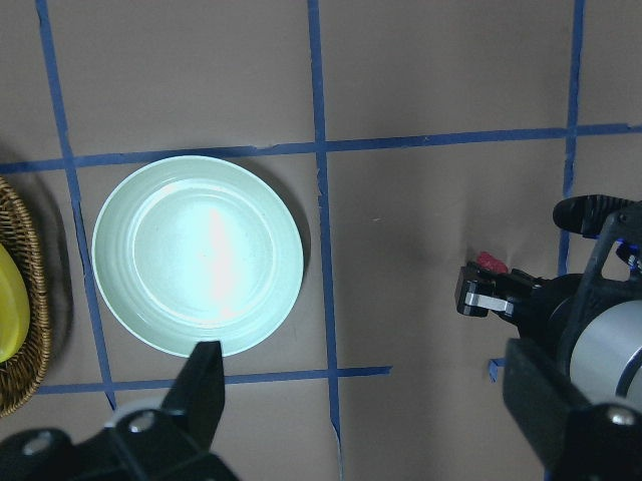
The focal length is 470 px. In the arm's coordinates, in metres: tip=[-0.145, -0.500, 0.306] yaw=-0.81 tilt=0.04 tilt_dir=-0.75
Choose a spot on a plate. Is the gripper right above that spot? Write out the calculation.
Plate: at (197, 251)
Going straight down, the gripper lands at: (336, 215)
Error right in the image ≈ -0.136 m
Error up in the image ≈ -0.031 m
Image right, in the arm's axes = (cos(yaw), sin(yaw)) = (cos(-0.81), sin(-0.81)) = (0.689, -0.724)
Image up, in the arm's axes = (-sin(yaw), cos(yaw)) = (0.724, 0.689)
Move = error right × image right + error up × image up = -0.136 × (0.689, -0.724) + (-0.031) × (0.724, 0.689) = (-0.116, 0.077) m
Target = tip + move = (-0.145, -0.500) + (-0.116, 0.077) = (-0.261, -0.423) m
Length of the move = √((-0.116)² + 0.077²) = 0.139 m
Lined up (within 0.02 m)? 0.139 ≥ 0.02, so no
